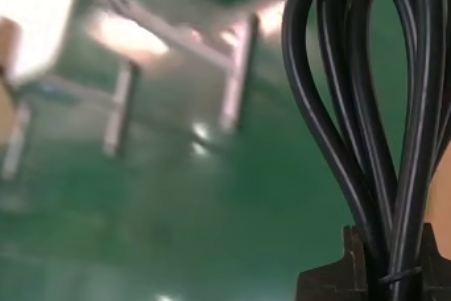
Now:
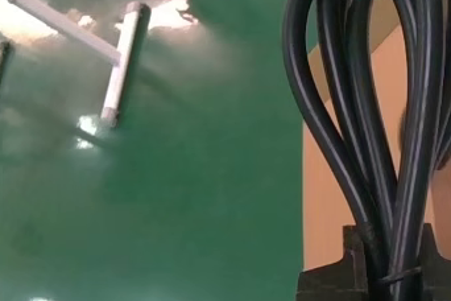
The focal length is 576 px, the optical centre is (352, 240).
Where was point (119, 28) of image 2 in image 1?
[234, 41]
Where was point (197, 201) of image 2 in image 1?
[311, 202]
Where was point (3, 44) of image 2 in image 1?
[131, 66]
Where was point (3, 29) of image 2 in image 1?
[129, 52]
